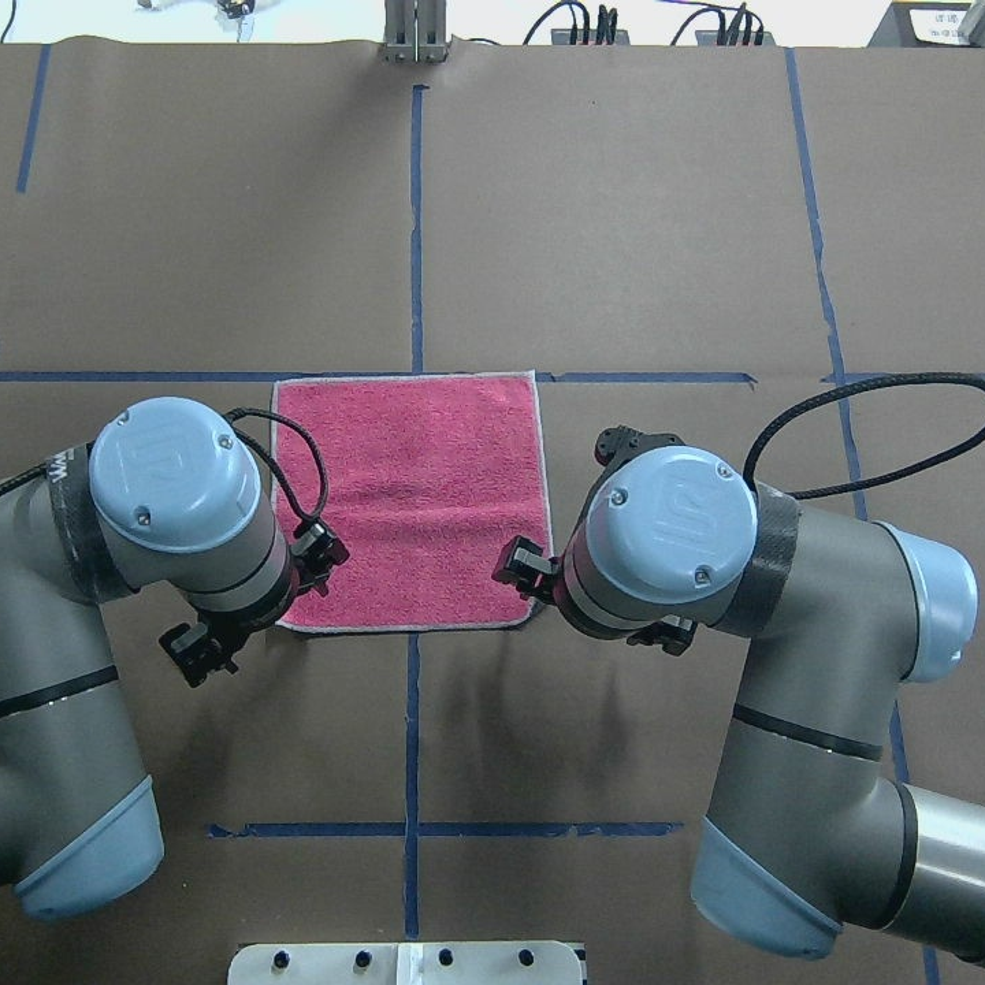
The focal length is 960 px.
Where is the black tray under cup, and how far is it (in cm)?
(906, 25), 110.2 cm
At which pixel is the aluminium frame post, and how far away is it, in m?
(413, 30), 0.989 m
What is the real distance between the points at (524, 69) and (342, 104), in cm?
20.0
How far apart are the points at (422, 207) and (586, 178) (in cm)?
17.1
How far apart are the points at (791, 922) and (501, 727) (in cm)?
34.6
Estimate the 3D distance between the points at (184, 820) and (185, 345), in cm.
42.6
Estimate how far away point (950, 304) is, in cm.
93.1
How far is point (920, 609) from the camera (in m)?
0.468
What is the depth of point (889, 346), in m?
0.914
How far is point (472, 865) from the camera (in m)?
0.740
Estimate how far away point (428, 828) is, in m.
0.757
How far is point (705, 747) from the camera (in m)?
0.783
